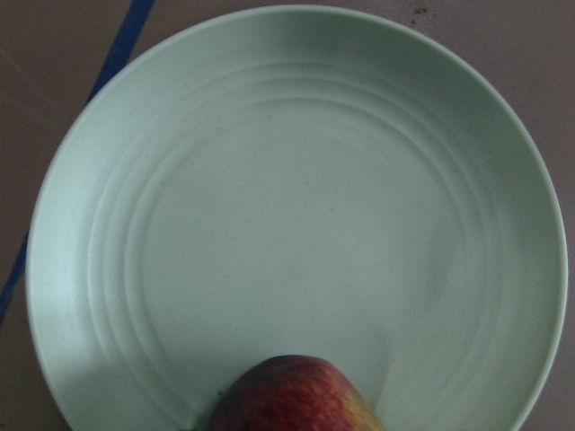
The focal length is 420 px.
relative depth the point at (40, 383) wrt the point at (339, 376) ... 0.034m
the point at (519, 232) camera depth ... 0.187m
the point at (311, 171) to the point at (40, 383) straight line ... 0.167m
estimated depth of the point at (311, 171) ... 0.198m
camera-to-point at (126, 52) distance ... 0.201m
the point at (455, 94) distance from viewpoint ... 0.183m
the point at (233, 183) depth from viewpoint ... 0.197m
